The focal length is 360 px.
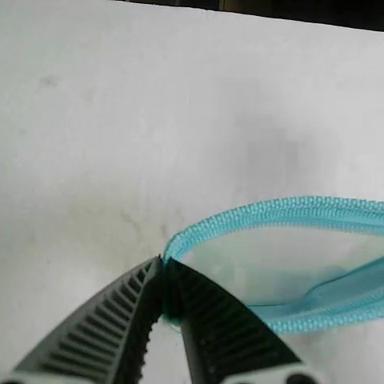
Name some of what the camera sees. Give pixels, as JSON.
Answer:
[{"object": "turquoise zipper", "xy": [303, 209]}]

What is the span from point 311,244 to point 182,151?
130 mm

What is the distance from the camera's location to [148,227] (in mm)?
297

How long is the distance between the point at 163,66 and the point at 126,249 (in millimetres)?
161

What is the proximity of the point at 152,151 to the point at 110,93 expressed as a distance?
0.063 m

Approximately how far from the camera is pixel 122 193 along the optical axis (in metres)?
0.300

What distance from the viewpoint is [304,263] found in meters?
0.294

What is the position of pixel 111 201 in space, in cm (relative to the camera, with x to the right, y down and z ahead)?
(-6.7, 0.8, 29.9)

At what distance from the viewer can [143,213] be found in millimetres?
299

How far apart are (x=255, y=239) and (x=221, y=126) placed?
0.100 metres

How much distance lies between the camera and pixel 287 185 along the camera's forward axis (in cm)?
30.9

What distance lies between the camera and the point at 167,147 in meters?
0.309

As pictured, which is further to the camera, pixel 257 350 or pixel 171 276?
pixel 171 276

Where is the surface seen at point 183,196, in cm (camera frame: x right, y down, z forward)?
(-0.7, 0.4, 30.3)

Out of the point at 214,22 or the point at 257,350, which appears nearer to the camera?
the point at 257,350

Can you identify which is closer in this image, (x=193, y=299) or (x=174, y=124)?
(x=193, y=299)

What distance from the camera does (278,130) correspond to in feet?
1.037

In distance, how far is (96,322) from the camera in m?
0.094
